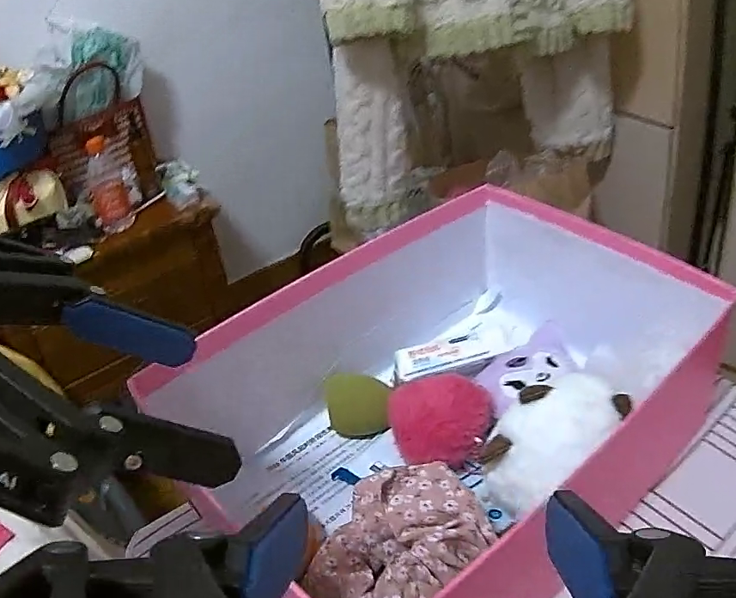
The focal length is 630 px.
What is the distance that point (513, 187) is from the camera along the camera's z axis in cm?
115.9

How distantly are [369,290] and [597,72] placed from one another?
3.163 ft

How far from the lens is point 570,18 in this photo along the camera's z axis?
1.01 meters

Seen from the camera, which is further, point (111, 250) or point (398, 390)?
point (111, 250)

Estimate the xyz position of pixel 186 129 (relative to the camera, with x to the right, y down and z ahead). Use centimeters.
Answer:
(-42.8, -40.3, 143.4)

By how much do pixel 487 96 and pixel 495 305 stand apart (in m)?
1.03

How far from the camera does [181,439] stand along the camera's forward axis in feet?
0.63

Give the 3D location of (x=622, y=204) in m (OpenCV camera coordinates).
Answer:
(0.549, -0.216, 1.314)

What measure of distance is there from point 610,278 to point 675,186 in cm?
95.9

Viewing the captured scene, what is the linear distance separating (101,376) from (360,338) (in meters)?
0.88

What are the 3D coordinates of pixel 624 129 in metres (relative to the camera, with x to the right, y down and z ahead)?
(0.524, -0.363, 1.228)

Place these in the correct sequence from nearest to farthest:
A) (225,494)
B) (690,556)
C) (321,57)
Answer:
(690,556)
(225,494)
(321,57)

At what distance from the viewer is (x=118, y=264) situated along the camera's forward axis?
42.38 inches

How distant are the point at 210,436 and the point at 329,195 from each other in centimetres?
155.5

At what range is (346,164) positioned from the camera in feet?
3.49

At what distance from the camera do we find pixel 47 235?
1.08 m

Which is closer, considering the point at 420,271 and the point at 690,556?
the point at 690,556

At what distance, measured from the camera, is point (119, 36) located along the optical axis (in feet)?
3.80

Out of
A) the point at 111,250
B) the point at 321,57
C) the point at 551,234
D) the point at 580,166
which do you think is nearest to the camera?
the point at 551,234

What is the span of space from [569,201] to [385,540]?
1.03 meters

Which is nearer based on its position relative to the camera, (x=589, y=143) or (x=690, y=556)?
(x=690, y=556)

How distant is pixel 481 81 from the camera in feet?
4.55

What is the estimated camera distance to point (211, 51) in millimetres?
1388
